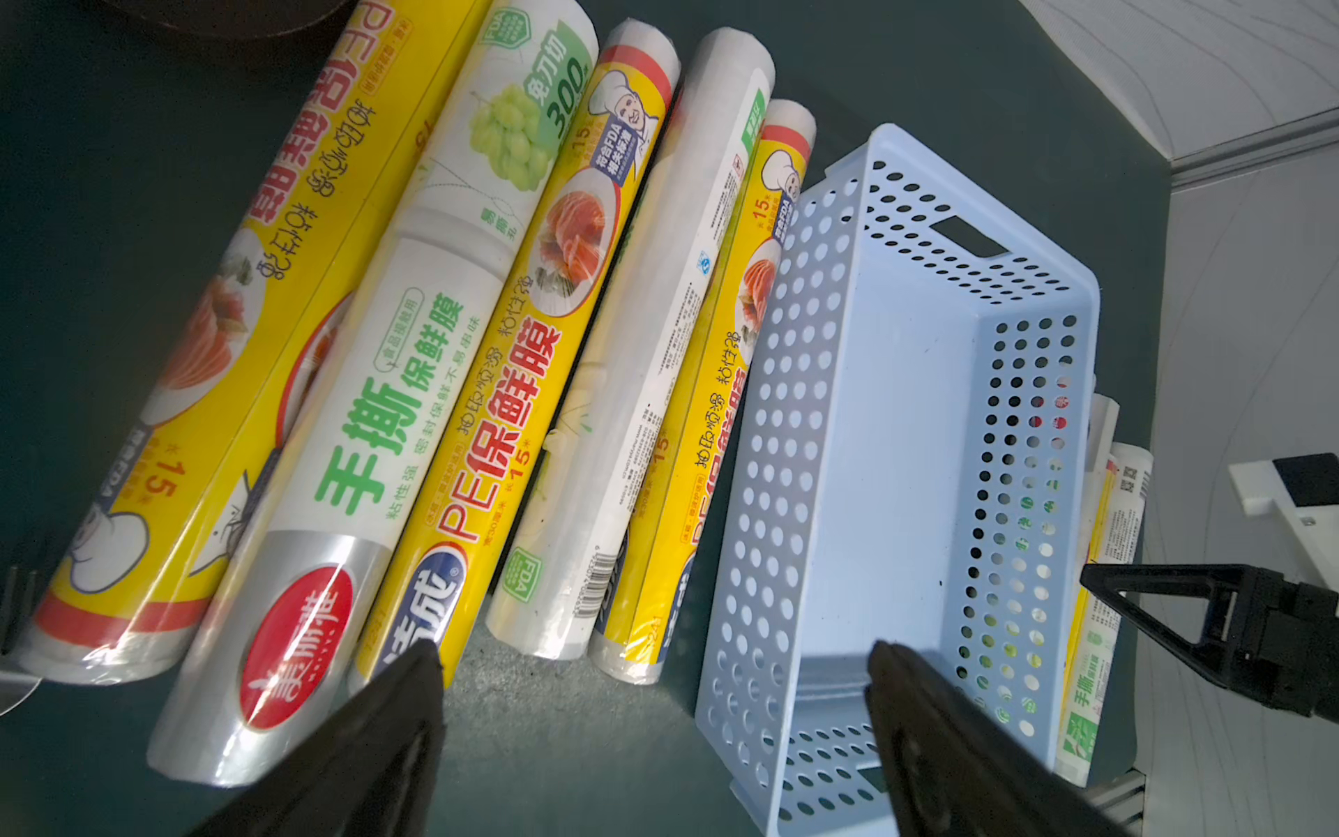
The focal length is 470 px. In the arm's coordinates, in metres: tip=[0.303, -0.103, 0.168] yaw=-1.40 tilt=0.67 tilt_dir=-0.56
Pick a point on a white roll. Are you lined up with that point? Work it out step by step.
White roll: pixel (597, 446)
Spot straight below the gripper: (528, 533)
Error right in the image ≈ 0.027 m
Error up in the image ≈ 0.036 m
Image right, in the arm's axes = (cos(yaw), sin(yaw)) = (cos(-1.40), sin(-1.40)) = (0.170, -0.985)
Image up, in the arm's axes = (-sin(yaw), cos(yaw)) = (0.985, 0.170)
Move = error right · image right + error up · image up = 0.027 · (0.170, -0.985) + 0.036 · (0.985, 0.170) = (0.040, -0.020) m
Target = tip + move = (0.303, -0.103) + (0.040, -0.020) = (0.343, -0.123) m
Distance to move = √(0.040² + (-0.020)²) = 0.045 m
Lined up (within 0.02 m)? 0.045 ≥ 0.02, so no
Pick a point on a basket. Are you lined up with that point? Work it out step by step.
Basket: pixel (904, 518)
Spot straight below the gripper: (528, 533)
Error right in the image ≈ 0.296 m
Error up in the image ≈ -0.028 m (measured in the arm's xy plane; from this camera angle, the point appears above the landing spot)
Image right, in the arm's axes = (cos(yaw), sin(yaw)) = (cos(-1.40), sin(-1.40)) = (0.170, -0.985)
Image up, in the arm's axes = (-sin(yaw), cos(yaw)) = (0.985, 0.170)
Move = error right · image right + error up · image up = 0.296 · (0.170, -0.985) + (-0.028) · (0.985, 0.170) = (0.023, -0.296) m
Target = tip + move = (0.303, -0.103) + (0.023, -0.296) = (0.326, -0.399) m
Distance to move = √(0.023² + (-0.296)²) = 0.297 m
Lined up (within 0.02 m)? 0.297 ≥ 0.02, so no
